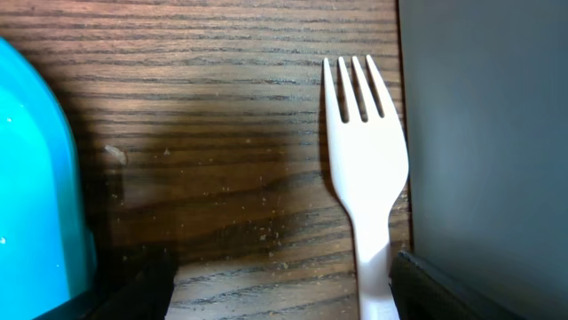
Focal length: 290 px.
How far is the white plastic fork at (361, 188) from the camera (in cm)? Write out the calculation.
Physical size ≈ 2.5 cm
Opposite edges: (334, 191), (404, 185)
Size in the image = √((404 - 334)² + (191 - 185)²) = 70 px
Distance = focal length × physical size / size in the image = 290 × 2.5 / 70 = 10.4 cm
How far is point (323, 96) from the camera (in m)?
0.100
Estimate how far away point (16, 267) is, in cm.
9.0
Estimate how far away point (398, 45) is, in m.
0.102
